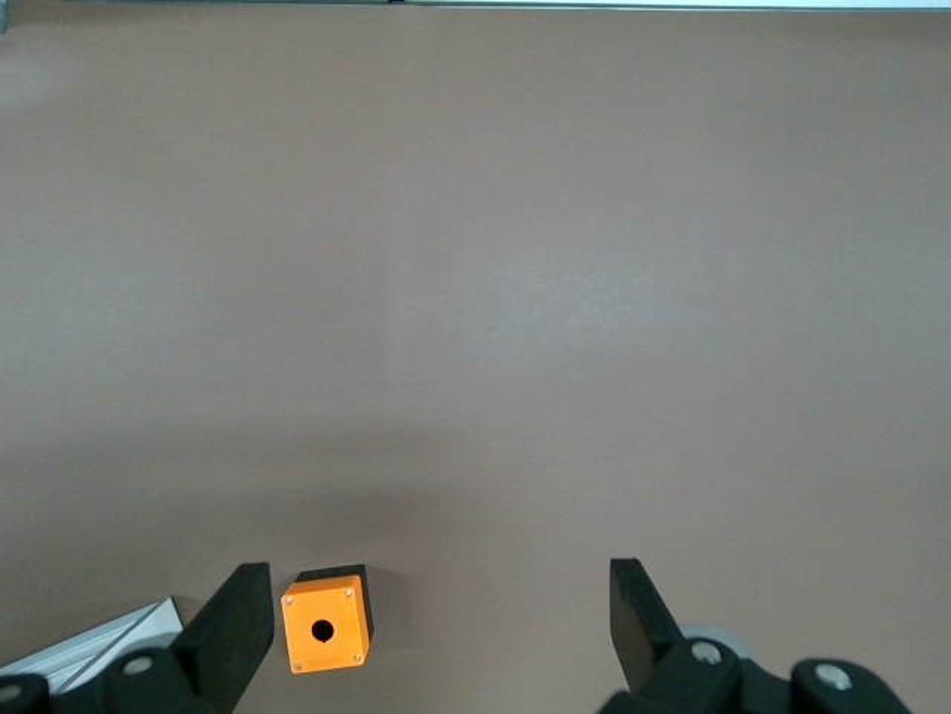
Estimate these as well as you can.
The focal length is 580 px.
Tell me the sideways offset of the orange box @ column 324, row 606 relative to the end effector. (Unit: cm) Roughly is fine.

13 centimetres left

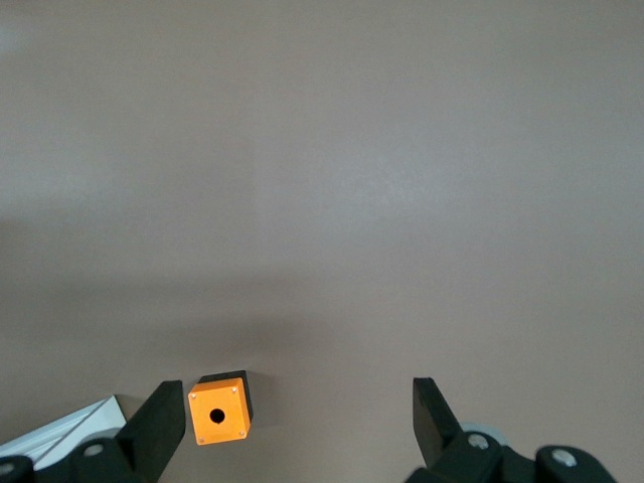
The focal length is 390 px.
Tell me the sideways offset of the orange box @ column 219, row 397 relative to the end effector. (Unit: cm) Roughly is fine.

13 centimetres left

